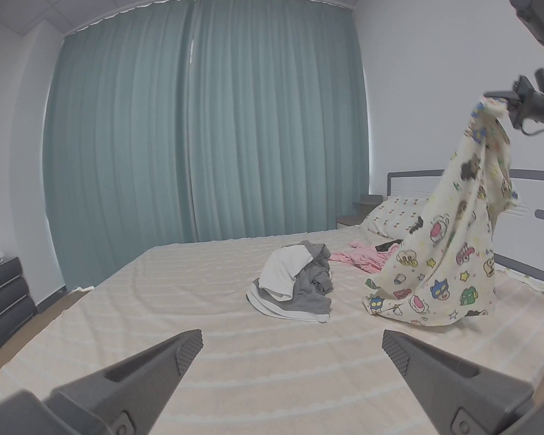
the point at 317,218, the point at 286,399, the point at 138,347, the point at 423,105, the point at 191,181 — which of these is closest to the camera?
the point at 286,399

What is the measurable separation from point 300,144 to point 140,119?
1408 mm

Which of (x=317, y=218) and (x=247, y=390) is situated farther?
(x=317, y=218)

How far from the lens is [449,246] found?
290 millimetres

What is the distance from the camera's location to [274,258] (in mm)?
635

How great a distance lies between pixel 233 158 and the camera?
157.7 centimetres

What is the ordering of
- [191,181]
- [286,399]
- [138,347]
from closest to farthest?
[286,399] → [138,347] → [191,181]

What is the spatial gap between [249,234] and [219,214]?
12.28 inches

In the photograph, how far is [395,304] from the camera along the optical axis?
39.2 centimetres

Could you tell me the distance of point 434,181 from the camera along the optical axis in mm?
1011

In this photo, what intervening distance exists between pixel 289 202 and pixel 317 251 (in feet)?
3.729

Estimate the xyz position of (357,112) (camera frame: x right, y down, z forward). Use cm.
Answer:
(82.9, -107.6, 171.3)

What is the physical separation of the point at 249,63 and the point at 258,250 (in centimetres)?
160.9

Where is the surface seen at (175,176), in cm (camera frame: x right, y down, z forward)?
(-79.9, -34.6, 152.8)

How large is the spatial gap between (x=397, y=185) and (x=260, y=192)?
1.147 m

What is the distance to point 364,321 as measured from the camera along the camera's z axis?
0.424 m

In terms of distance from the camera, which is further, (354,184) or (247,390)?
(354,184)

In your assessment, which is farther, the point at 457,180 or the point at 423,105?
the point at 423,105

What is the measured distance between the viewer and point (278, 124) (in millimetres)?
1614

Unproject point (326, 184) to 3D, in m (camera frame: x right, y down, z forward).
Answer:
(0.508, -0.318, 1.776)

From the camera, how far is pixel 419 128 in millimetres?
1100

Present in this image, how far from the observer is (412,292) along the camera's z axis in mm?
362

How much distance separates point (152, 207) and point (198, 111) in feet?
2.904
